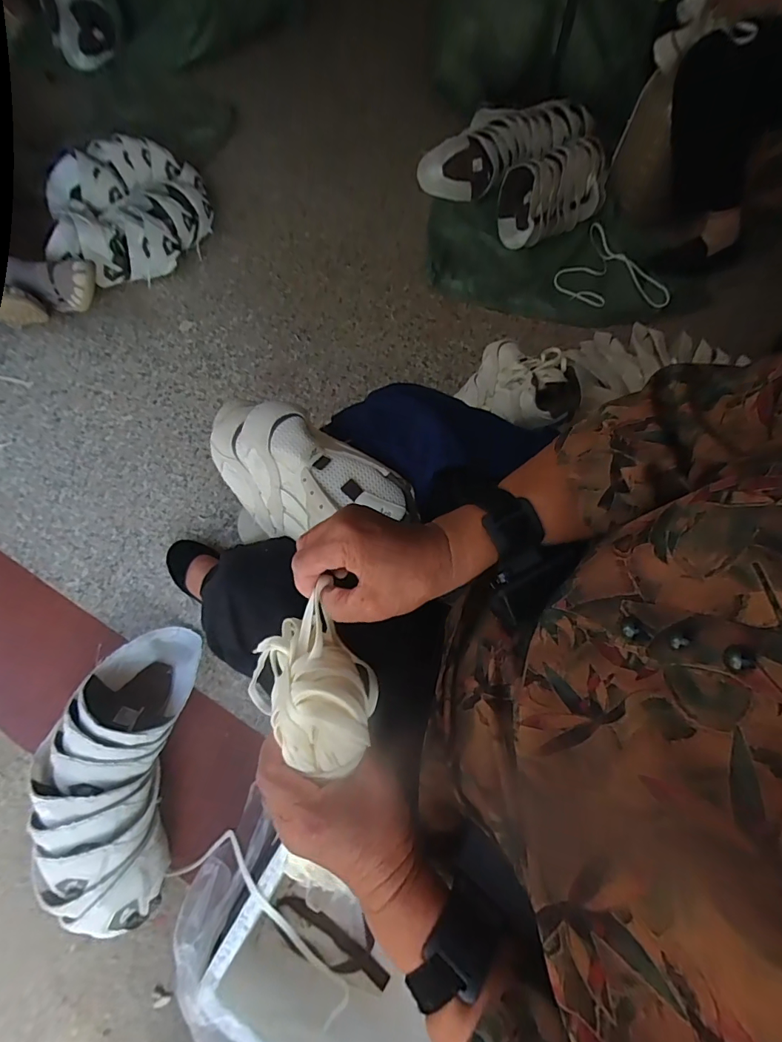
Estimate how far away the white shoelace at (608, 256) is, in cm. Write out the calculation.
Endpoints: (588, 229), (668, 305)
True span ≈ 28.2 cm
Apparent span = sqrt((668 - 588)^2 + (305 - 229)^2) = 110 px
Focal length ≈ 450 px
Depth = focal length * true span / apparent span = 450 * 28.2 / 110 = 115.4 cm
